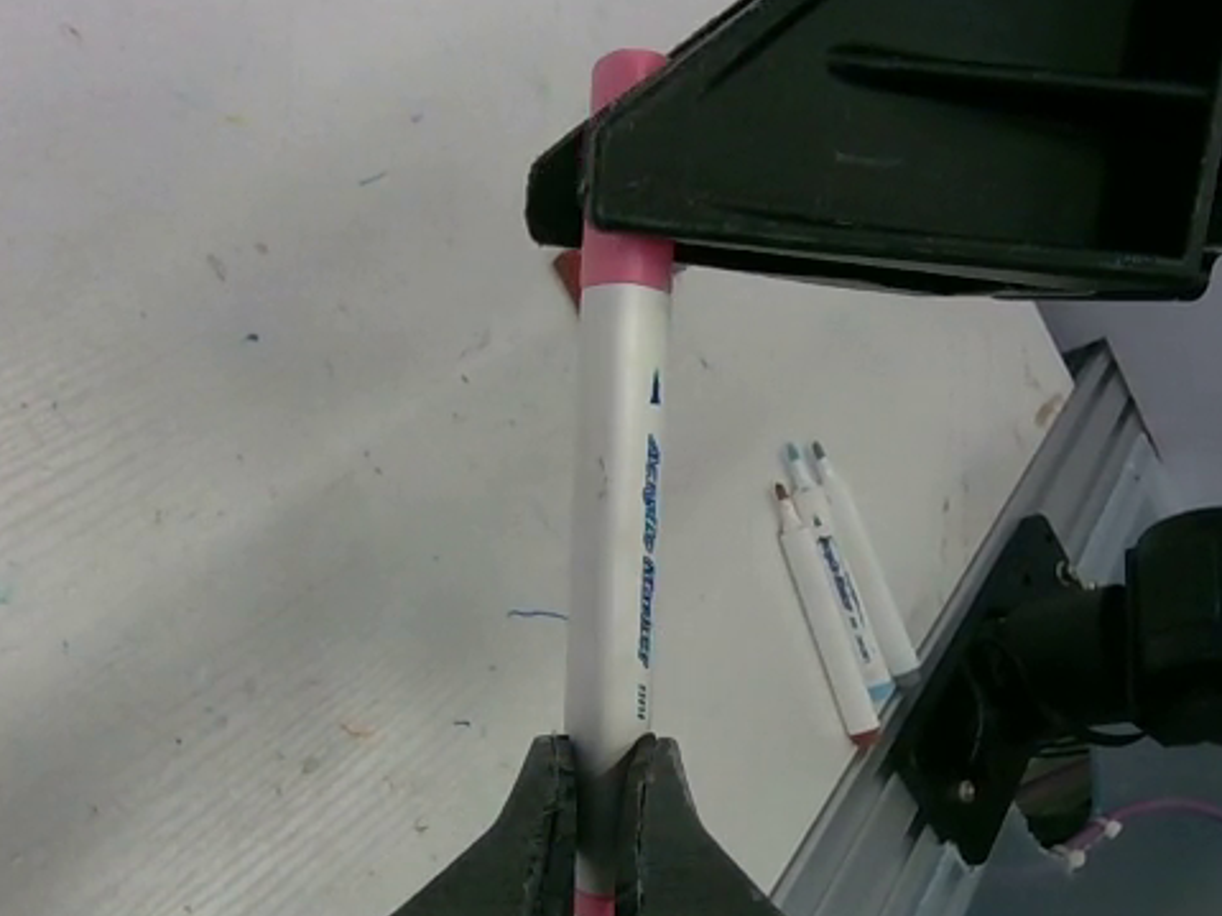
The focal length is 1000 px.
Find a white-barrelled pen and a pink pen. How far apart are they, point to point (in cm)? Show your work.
White-barrelled pen: pixel (799, 539), depth ≈ 40.0 cm
Pink pen: pixel (605, 664), depth ≈ 13.2 cm
Difference across the image ≈ 6.4 cm
Depth difference = 40.0 − 13.2 = 26.8 cm
Distance = √(difference across the image² + depth difference²) = √(6.4² + 26.8²) = 27.6 cm
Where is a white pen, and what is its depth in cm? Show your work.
Location: (901, 659)
Opposite edges: (817, 441), (910, 682)
Apparent span = √((910 − 817)² + (682 − 441)²) = 258 px
True span ≈ 11.1 cm
Distance = focal length × true span ÷ apparent span = 1000 × 11.1 ÷ 258 = 43.0 cm
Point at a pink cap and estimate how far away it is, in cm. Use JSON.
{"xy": [611, 258], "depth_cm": 12.9}
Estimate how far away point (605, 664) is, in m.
0.13
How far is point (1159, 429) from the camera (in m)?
0.69
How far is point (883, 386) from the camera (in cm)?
48.0
